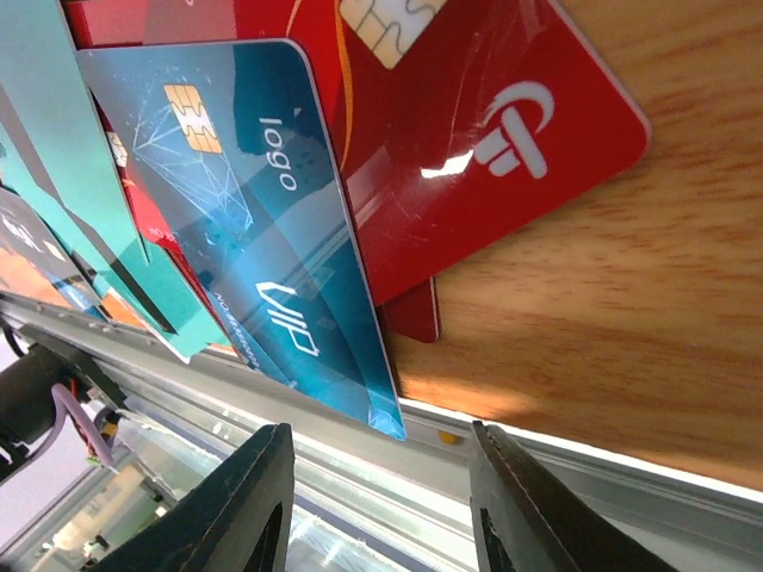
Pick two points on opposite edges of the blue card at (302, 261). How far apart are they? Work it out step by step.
Physical size ≈ 8.7 cm
Opposite edges: (183, 46), (399, 438)
Size in pixels = √((399 - 183)² + (438 - 46)²) = 448 px
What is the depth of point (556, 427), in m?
0.076
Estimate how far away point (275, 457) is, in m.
0.084
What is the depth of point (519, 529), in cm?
6.7
